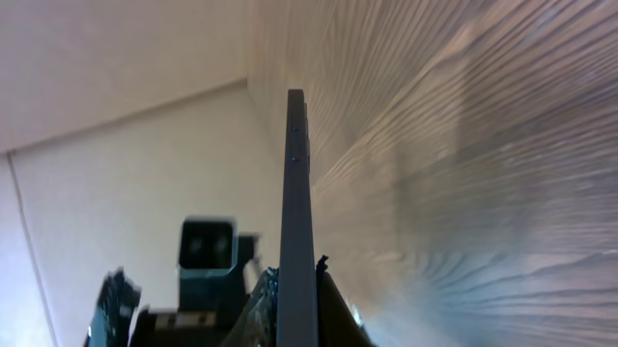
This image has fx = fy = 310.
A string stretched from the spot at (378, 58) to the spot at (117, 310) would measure 0.284m.
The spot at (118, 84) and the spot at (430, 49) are 0.679m apart.
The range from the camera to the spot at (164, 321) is 0.205m.
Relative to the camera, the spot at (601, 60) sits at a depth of 0.148m.
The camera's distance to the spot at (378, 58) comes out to 0.303m.
